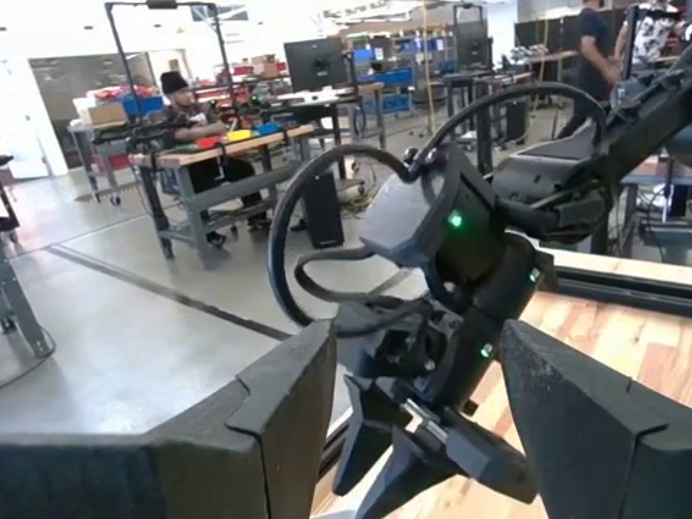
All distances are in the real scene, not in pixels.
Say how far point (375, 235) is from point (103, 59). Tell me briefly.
Around 677 centimeters.
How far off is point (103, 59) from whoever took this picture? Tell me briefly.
It's 587 centimeters away.
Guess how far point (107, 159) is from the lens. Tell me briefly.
Looks like 531 centimeters.
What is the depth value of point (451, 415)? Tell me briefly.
Point (451, 415) sits about 27 centimeters away.
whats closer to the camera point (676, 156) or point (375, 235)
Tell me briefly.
point (375, 235)
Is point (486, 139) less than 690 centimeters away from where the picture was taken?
Yes.
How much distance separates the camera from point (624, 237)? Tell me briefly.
That's 239 centimeters.
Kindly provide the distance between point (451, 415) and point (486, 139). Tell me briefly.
About 468 centimeters, straight-line.
